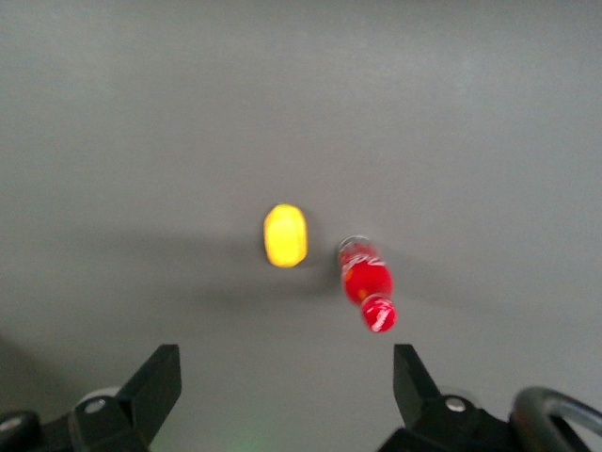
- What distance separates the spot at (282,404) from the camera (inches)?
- 21.1 inches
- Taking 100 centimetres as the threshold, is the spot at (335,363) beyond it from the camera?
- no
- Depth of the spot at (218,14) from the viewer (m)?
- 0.419 metres
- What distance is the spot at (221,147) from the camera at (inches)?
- 17.8 inches
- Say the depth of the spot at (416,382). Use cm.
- 10.8 centimetres
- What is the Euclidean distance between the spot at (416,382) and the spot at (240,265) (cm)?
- 39.7 centimetres
